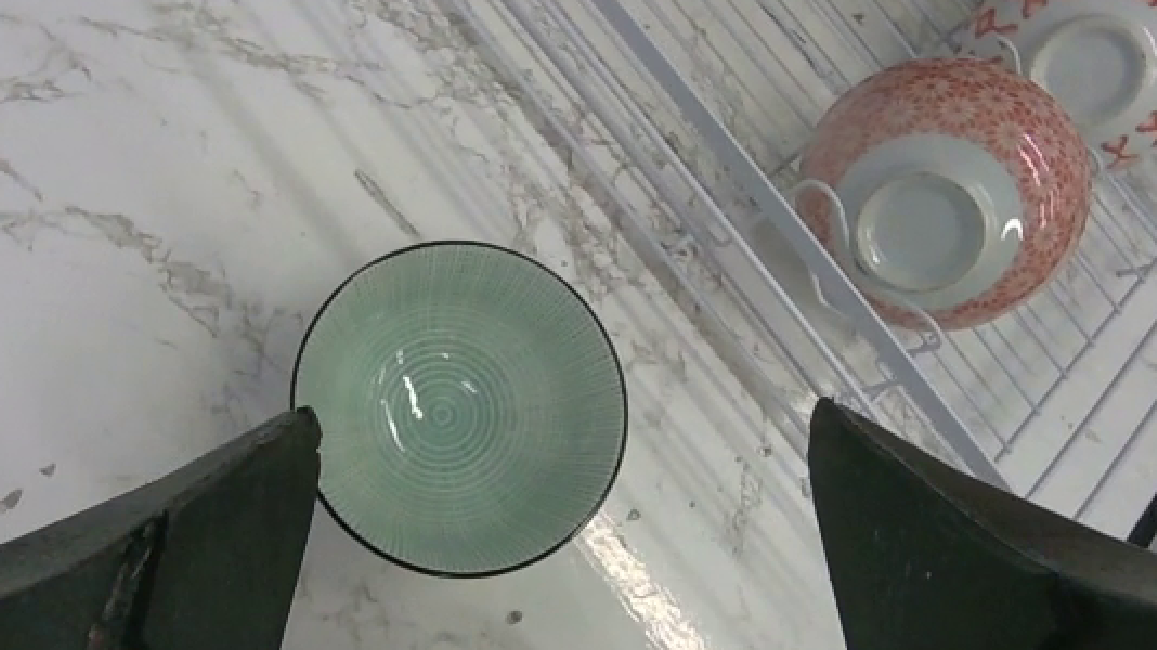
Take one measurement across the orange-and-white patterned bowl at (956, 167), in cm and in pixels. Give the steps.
Actual size ≈ 10.6 cm
Opposite edges: (865, 80), (1035, 292)
Size in pixels = √((1035 − 865)² + (292 − 80)²) = 272 px
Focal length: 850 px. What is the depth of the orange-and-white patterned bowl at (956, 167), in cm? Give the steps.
Distance from the camera = focal length × actual size / size in pixels = 850 × 10.6 / 272 = 33.1 cm
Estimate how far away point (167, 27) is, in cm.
34.6
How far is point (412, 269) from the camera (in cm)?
29.4
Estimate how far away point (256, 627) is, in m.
0.120
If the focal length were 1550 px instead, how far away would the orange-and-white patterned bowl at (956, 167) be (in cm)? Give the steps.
Distance from the camera = focal length × actual size / size in pixels = 1550 × 10.6 / 272 = 60.4 cm
